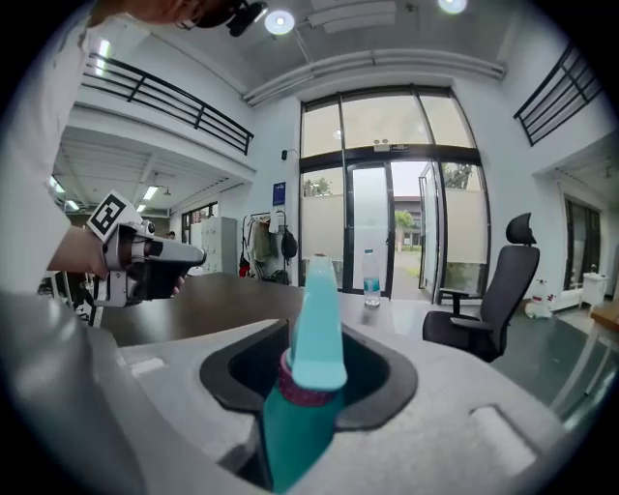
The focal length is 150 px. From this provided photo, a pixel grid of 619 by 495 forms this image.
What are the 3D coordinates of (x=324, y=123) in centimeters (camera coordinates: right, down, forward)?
(28.1, -269.3, 253.1)

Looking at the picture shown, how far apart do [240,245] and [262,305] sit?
3034 millimetres

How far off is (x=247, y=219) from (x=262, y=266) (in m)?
0.980

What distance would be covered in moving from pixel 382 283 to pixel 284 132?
3558 mm

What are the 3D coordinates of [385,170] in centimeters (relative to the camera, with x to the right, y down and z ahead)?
(127.2, -136.7, 218.0)

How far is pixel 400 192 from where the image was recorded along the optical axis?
7.386 feet

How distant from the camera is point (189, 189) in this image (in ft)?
11.039

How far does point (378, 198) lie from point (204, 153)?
9.870 feet

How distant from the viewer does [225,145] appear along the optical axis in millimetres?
2082

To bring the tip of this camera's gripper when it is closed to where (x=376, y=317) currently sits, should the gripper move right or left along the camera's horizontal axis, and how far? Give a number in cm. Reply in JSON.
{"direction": "right", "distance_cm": 22.8}

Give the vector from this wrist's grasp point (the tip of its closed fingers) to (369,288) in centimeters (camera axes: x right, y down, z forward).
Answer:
(22.8, 9.2, 41.4)

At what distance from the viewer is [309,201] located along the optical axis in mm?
2776

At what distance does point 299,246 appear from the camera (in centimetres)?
285.0

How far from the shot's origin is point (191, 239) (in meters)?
4.519

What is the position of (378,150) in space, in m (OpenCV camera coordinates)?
(1.161, -1.723, 2.111)

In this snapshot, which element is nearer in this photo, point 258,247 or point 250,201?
point 258,247

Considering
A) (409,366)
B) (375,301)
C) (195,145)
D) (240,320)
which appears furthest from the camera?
(195,145)

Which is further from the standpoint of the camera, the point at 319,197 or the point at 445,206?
the point at 319,197

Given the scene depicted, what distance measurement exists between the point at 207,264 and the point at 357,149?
4.026m

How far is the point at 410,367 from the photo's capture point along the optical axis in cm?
5.5

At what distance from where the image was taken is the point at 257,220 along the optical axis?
7.995ft

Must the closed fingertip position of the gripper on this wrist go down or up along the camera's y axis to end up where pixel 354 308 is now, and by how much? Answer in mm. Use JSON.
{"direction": "down", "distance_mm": 169}

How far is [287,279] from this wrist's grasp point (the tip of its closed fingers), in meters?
2.523

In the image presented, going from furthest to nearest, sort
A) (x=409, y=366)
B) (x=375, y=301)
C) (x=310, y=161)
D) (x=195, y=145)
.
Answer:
(x=310, y=161)
(x=195, y=145)
(x=375, y=301)
(x=409, y=366)

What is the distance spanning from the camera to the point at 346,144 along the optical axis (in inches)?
93.96

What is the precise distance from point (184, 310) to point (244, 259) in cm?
253.5
